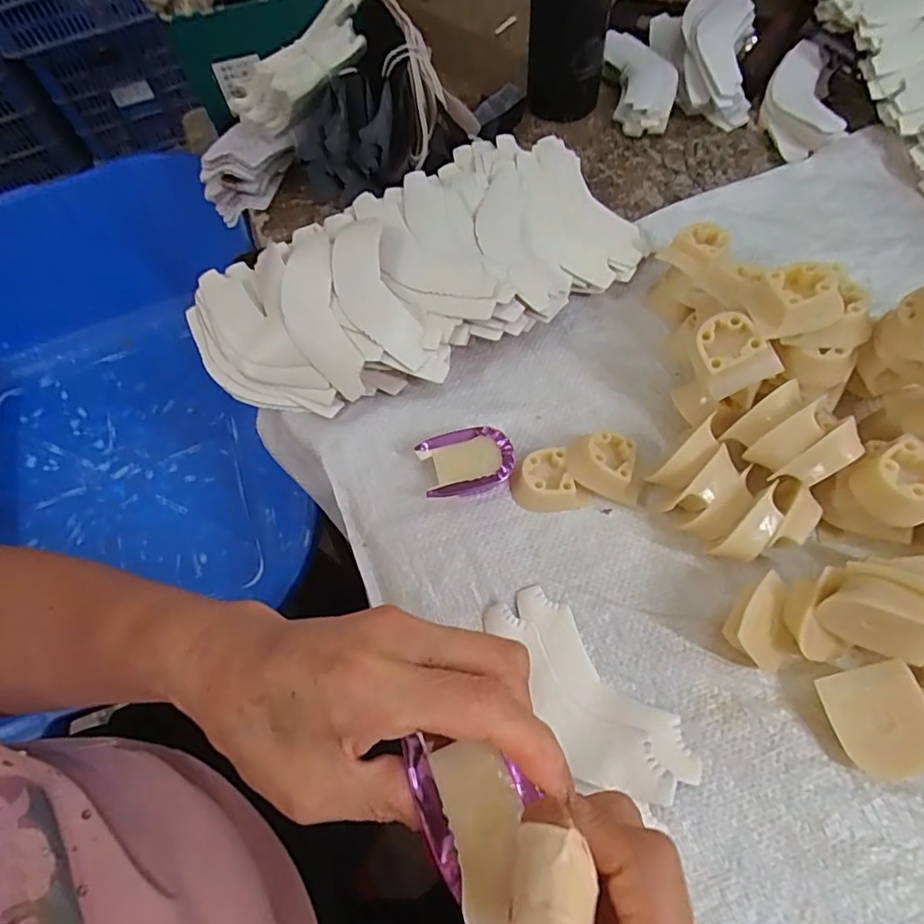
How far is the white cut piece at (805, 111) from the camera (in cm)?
46.7
